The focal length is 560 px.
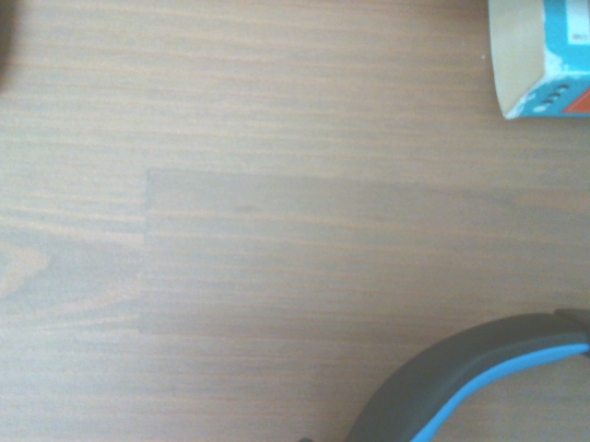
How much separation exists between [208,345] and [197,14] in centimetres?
9.7

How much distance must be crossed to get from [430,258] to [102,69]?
0.364 feet

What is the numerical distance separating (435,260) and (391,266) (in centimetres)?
1.3

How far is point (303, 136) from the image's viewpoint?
0.546ft

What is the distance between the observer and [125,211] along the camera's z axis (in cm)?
16.3

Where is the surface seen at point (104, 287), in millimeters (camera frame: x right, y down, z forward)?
(-55, 21, 162)

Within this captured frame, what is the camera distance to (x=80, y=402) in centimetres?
16.1

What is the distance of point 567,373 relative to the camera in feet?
0.556

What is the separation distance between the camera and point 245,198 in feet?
0.543

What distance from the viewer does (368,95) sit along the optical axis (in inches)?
6.60

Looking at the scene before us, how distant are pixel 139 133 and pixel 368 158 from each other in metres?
0.068

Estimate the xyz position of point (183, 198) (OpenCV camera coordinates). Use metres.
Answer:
(-0.033, -0.005, 0.164)

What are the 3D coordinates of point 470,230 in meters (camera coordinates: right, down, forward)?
(0.052, 0.004, 0.169)

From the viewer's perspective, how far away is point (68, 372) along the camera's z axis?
161 millimetres

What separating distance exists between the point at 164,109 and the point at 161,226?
3.5 cm

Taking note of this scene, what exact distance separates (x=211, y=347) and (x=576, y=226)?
4.53 inches

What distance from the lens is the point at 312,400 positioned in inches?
6.50

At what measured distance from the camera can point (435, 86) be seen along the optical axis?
169mm
